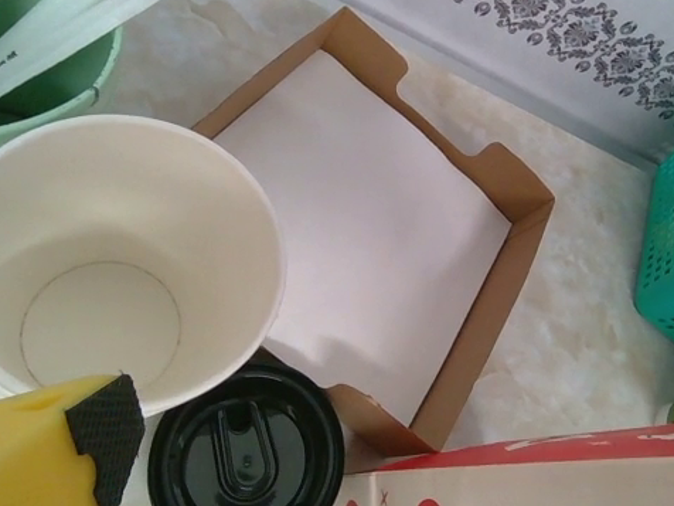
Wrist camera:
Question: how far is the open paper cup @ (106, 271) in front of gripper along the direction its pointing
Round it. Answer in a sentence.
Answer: The along-axis distance from the fingertips to the open paper cup @ (106, 271) works out to 14 cm.

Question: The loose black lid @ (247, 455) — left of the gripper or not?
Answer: Yes.

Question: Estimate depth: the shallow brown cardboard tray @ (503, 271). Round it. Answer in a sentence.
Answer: Measured from the camera, the shallow brown cardboard tray @ (503, 271) is 40 cm away.

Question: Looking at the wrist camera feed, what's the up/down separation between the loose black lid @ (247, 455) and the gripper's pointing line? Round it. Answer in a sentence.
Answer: In the eye-in-hand camera, the up/down gap between the gripper's aim and the loose black lid @ (247, 455) is 16 cm down.

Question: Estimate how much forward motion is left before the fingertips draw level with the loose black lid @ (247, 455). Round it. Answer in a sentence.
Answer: Projected onto the approach axis, the distance from the fingertips to the loose black lid @ (247, 455) comes to 12 cm.

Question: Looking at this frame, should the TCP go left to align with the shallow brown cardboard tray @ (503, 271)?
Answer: No.

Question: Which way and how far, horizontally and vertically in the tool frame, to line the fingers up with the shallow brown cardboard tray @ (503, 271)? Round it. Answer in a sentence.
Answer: Aligning the claw with the shallow brown cardboard tray @ (503, 271) in the gripper's own frame takes 6 cm right and 15 cm down.

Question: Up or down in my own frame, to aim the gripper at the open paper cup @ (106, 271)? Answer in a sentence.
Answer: In the gripper's own frame, pointing straight at the open paper cup @ (106, 271) requires the gripper to move down.

